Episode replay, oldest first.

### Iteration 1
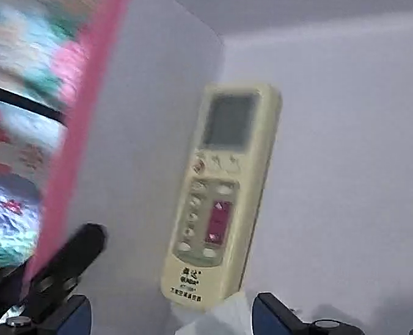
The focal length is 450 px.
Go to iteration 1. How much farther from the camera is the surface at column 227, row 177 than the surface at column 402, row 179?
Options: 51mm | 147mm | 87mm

51mm


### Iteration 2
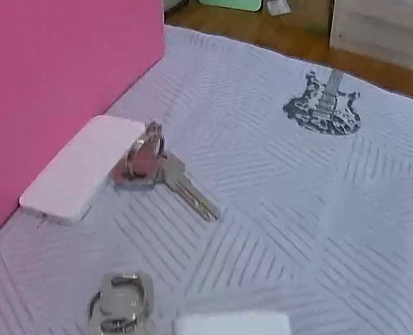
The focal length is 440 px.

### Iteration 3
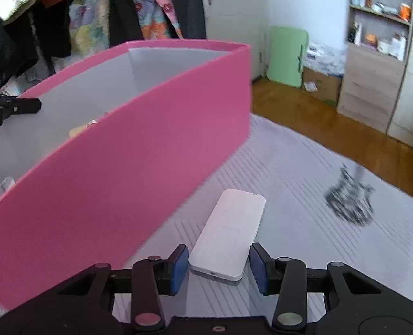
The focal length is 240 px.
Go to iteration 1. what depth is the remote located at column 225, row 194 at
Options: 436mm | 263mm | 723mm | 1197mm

263mm

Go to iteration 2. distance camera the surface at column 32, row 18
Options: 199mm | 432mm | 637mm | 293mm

199mm

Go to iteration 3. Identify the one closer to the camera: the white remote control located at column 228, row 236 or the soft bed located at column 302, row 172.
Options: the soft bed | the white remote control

the white remote control

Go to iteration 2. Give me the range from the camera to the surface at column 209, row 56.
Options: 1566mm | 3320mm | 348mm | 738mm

348mm

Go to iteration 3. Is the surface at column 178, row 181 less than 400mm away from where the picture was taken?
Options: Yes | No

Yes

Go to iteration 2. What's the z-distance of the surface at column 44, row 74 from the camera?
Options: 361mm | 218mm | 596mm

218mm

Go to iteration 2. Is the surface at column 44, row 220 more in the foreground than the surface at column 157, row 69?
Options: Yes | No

Yes

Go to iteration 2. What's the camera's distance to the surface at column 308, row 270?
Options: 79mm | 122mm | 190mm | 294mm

190mm

